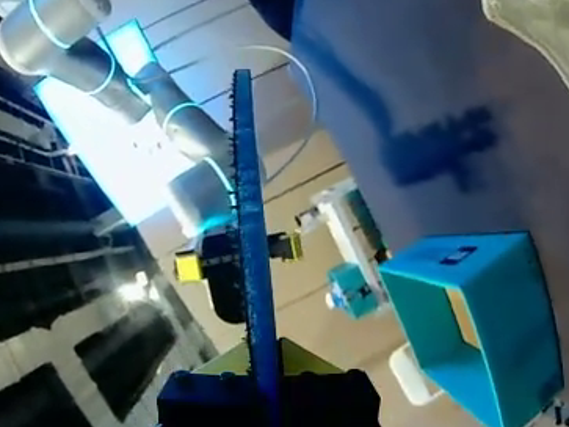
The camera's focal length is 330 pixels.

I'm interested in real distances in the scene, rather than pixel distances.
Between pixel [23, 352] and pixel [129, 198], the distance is 3.28 m.
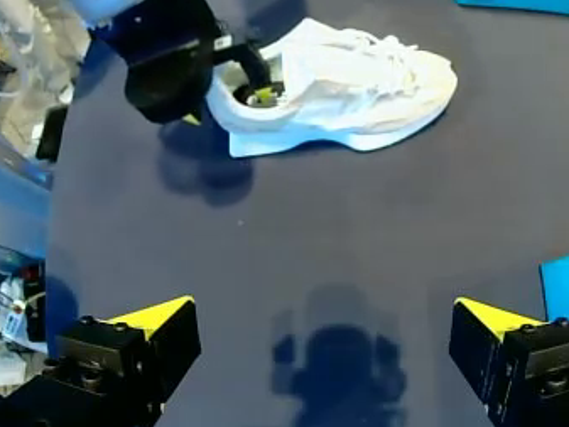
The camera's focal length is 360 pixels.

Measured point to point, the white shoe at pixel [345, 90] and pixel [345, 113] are 0.04 m apart.
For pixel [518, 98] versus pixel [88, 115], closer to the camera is pixel [518, 98].
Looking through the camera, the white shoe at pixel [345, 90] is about 0.32 m away.
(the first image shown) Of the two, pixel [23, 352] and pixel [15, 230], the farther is pixel [15, 230].
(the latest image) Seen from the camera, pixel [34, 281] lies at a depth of 0.87 m.
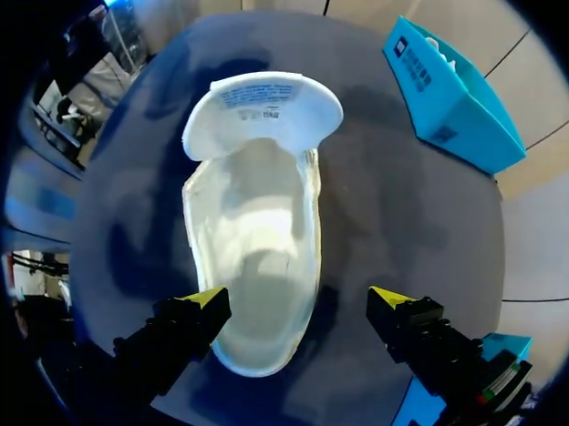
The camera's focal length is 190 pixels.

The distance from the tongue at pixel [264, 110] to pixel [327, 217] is 0.15 m.
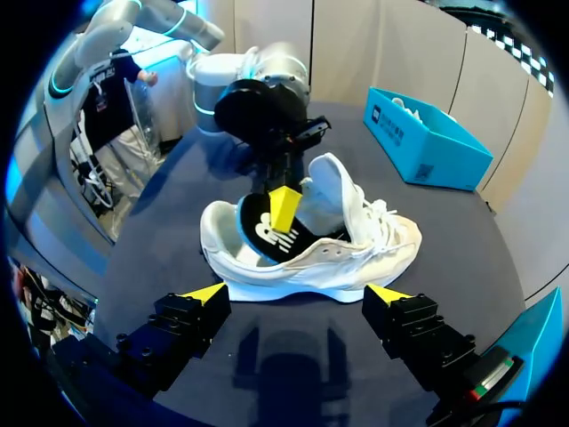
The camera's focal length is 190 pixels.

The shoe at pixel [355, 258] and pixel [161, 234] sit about 0.32 m from each other.
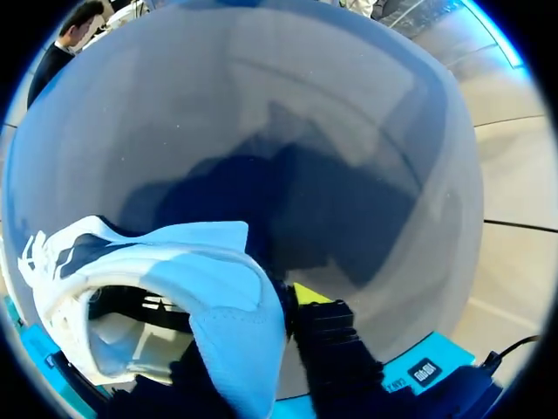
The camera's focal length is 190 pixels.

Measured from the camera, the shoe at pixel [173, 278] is 0.06 m away.
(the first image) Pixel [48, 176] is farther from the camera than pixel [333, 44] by 4.10 m.
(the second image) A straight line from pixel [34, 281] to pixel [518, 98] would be 1.24 m long.
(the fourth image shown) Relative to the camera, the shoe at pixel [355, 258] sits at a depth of 0.17 m.
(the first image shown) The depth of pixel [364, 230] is 2.00 m.
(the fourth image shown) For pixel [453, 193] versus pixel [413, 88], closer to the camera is pixel [453, 193].
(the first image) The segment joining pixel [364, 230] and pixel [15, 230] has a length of 4.73 m.
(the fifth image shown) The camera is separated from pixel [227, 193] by 0.14 m.
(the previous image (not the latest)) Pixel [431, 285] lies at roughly 0.23 m from the camera.
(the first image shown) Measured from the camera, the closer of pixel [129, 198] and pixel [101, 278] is pixel [129, 198].
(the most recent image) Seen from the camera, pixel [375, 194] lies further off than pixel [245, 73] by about 0.03 m.
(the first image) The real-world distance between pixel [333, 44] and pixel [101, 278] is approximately 5.77 m.
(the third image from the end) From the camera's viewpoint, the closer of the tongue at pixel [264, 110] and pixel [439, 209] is the tongue at pixel [264, 110].
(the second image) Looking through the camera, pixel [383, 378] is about 0.34 m away.
